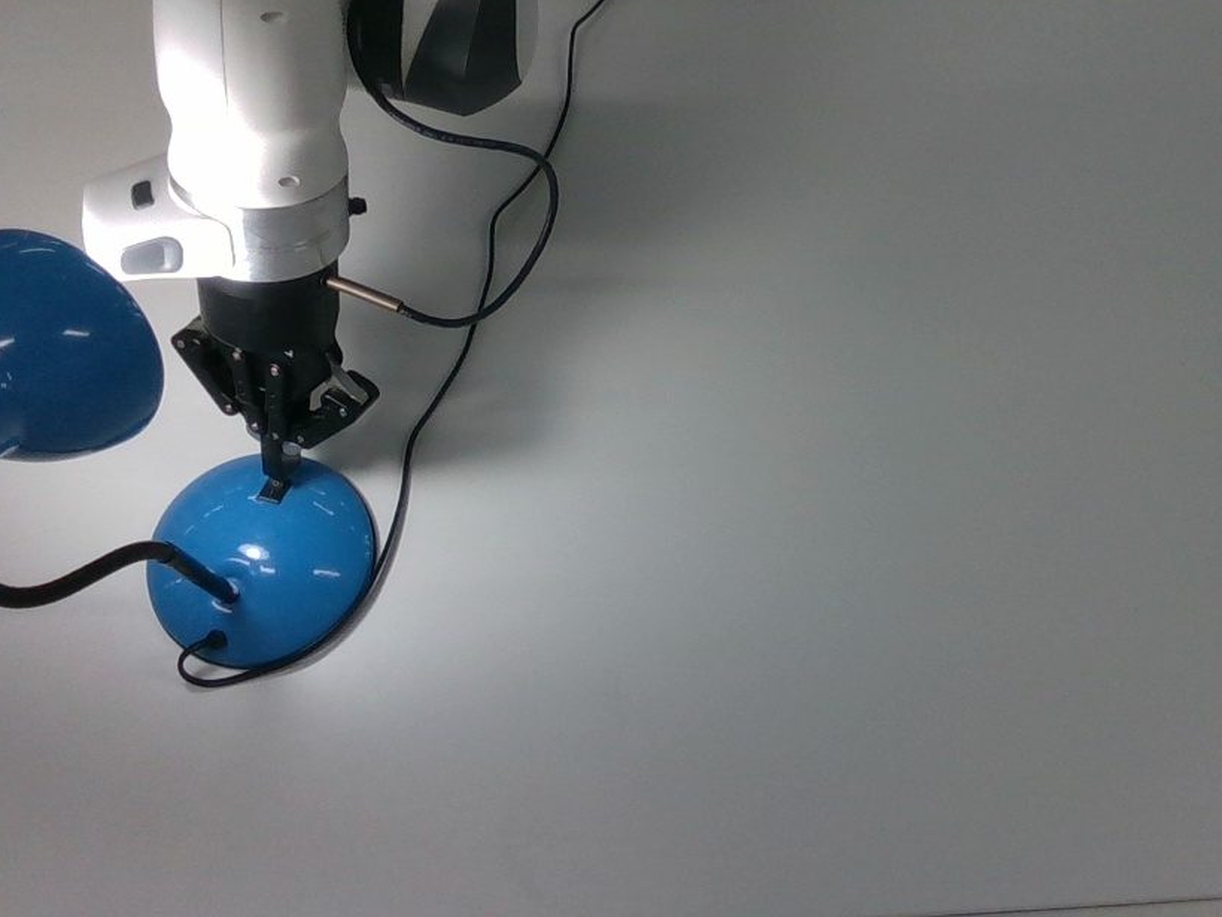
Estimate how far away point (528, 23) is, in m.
0.698
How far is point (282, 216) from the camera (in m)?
0.656
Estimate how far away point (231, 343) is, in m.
0.718
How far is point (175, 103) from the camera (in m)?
0.619
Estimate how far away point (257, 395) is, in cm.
78.0
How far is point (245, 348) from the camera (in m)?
0.717
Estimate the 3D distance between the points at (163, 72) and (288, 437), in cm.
25.3
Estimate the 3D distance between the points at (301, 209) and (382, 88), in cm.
9.1
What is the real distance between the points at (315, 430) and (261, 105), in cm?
22.9
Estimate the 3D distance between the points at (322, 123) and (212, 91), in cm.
5.4
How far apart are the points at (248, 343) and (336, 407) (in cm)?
6.9
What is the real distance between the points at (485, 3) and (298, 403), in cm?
26.6
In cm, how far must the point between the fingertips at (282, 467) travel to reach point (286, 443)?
3.6
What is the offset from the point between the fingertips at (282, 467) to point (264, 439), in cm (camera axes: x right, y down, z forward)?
-0.2, -1.9, -3.0
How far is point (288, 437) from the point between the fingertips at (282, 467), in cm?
4.7
